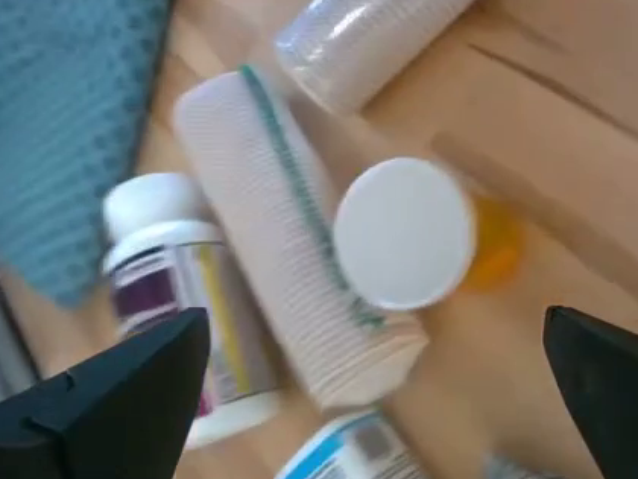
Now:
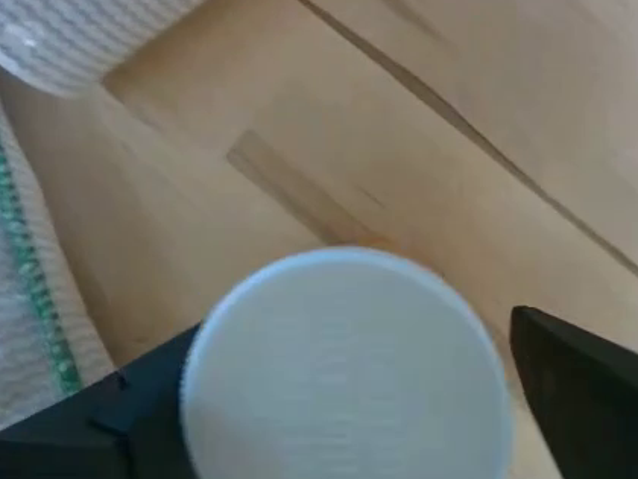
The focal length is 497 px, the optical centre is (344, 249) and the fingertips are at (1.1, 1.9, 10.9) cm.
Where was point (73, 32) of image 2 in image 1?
[349, 81]
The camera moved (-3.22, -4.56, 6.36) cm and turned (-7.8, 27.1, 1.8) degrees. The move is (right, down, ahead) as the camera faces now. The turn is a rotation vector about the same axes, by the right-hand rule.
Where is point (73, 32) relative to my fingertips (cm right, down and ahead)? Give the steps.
Same point in image 1: (349, 81)
Lens distortion: small
Corrected for the turn = (349, 81) rotated by (7.8, -27.1, -1.8) degrees = (79, -23)
Shift in y = -23 - 32 = -55 px
Pixels from centre = -23 - 249 = -272 px
Depth = (focal length * move down - pixels from centre * move ahead) / shift = (497 * (-4.56) - (-272) * 6.36) / (-55) = (-2266.32 - (-1729.92)) / (-55) = -536.4 / (-55) = 9.8 cm
Right of the camera = (x - centre x) * depth / focal length = (73 - 344) * 9.8 / 497 = -5.3 cm
Down from the camera = (y - centre y) * depth / focal length = (32 - 249) * 9.8 / 497 = -4.3 cm
From the fingertips = (right, down, depth) - fingertips = (-5.3, -4.3, 9.8) - (1.1, 1.9, 10.9) = (-6.4, -6.2, -1.1) cm
Between the fingers? no
